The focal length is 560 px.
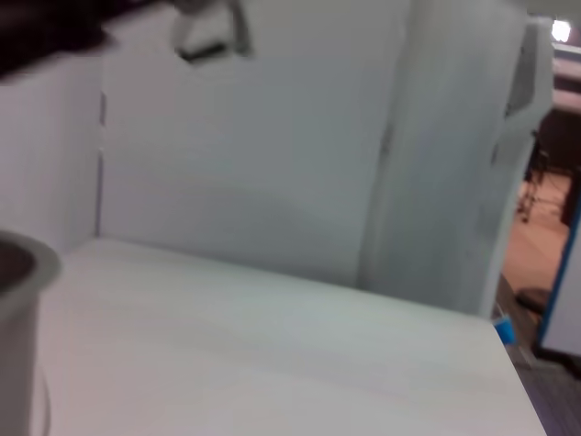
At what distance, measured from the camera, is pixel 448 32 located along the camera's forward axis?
732 mm

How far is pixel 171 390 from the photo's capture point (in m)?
0.485

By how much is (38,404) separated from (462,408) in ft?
1.224

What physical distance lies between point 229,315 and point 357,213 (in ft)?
0.835

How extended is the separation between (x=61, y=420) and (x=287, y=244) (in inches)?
17.08

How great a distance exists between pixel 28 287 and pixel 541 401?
1.945 metres

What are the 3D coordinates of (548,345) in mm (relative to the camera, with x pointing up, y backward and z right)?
(-454, -2013, 916)

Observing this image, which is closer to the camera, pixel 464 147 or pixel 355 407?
pixel 355 407

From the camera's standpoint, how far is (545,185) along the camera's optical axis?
4197 mm

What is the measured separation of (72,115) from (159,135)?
4.67 inches

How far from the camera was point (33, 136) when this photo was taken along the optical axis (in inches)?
24.67

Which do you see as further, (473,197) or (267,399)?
(473,197)

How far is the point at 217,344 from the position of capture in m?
0.574

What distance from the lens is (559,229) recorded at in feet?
12.868

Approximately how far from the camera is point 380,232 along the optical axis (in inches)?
31.46

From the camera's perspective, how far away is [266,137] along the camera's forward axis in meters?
0.772

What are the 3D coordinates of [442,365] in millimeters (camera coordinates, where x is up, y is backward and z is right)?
(-160, -609, 164)

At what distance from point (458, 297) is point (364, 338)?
24.2 cm

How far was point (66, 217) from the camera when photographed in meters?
0.723

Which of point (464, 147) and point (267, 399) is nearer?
point (267, 399)

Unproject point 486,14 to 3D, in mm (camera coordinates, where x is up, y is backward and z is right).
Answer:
(267, -745, 256)
